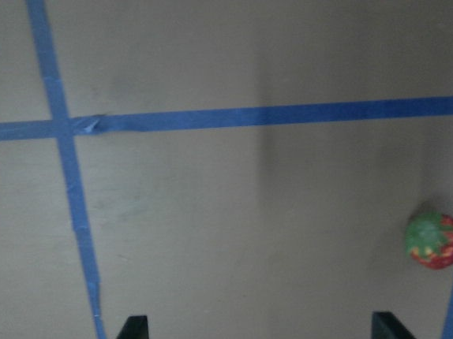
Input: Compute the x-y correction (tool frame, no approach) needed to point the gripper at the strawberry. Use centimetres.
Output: 10.0 cm to the right / 2.6 cm up
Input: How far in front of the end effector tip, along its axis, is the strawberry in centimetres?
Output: around 4.3 cm
